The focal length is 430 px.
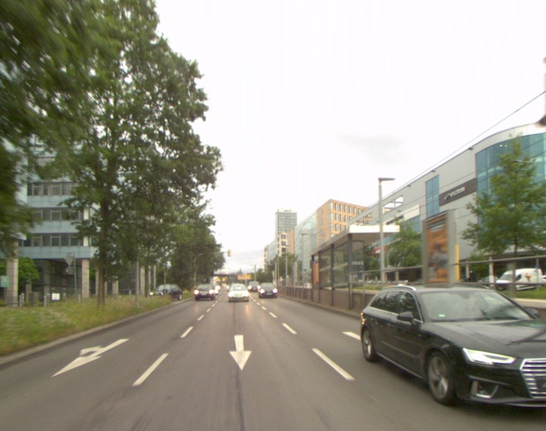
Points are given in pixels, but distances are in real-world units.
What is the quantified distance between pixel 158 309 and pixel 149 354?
1631 centimetres

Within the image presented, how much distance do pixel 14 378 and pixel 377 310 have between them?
6992 millimetres

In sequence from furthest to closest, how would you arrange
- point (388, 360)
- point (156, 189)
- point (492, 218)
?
point (492, 218), point (156, 189), point (388, 360)

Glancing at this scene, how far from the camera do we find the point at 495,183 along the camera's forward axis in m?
42.2

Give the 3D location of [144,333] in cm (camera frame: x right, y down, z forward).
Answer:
(-453, 408, 1406)

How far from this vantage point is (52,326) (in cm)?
1101

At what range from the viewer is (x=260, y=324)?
16560 mm

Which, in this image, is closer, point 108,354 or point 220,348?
point 108,354

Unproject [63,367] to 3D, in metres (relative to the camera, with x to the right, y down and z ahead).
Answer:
(-4.46, 3.18, 8.29)

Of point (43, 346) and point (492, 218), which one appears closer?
point (43, 346)

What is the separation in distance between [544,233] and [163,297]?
33872mm

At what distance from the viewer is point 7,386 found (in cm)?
660

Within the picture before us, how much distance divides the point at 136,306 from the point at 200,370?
1573 centimetres

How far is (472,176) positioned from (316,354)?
66.9 meters

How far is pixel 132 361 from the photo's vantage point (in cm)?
880

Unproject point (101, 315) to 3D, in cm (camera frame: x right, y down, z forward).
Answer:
(-728, 419, 1695)

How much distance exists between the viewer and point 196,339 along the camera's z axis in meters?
12.3

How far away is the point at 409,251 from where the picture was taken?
6157 cm

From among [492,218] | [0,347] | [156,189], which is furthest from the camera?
[492,218]

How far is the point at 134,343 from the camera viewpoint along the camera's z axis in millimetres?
11424

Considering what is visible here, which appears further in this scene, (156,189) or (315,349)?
(156,189)

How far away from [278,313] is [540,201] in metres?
29.1

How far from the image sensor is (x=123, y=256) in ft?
61.6
